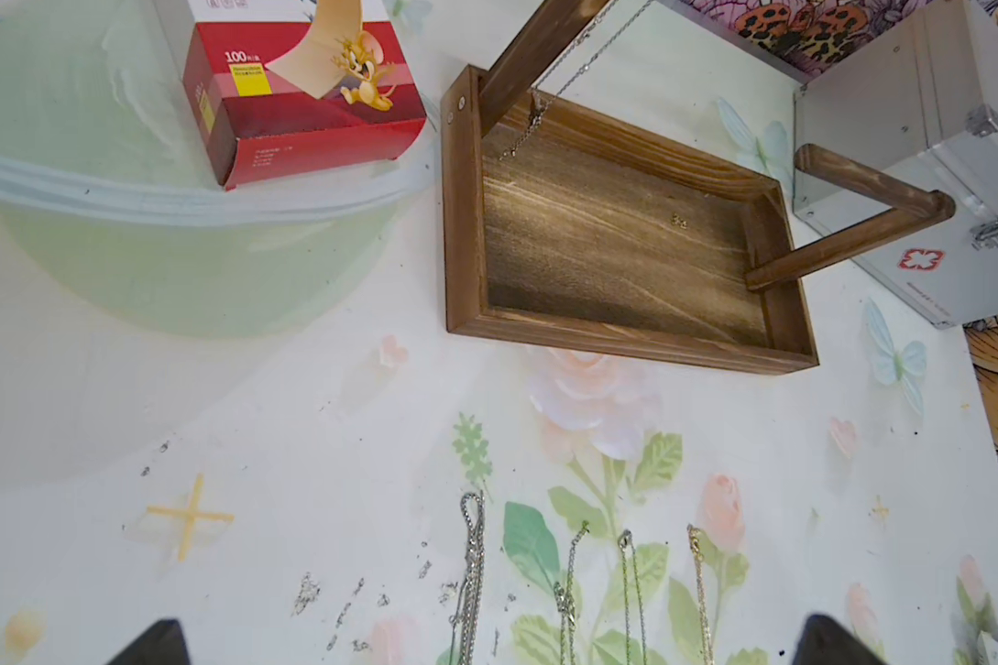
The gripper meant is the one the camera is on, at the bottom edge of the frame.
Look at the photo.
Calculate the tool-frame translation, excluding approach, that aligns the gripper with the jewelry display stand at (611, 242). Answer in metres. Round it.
right: 0.08 metres, then down: 0.07 metres
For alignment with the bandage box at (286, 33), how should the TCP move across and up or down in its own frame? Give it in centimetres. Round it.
left: 10 centimetres, then up: 6 centimetres
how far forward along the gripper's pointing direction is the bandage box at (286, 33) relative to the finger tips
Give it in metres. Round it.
0.26 metres
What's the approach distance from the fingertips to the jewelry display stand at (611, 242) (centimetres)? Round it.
35 centimetres
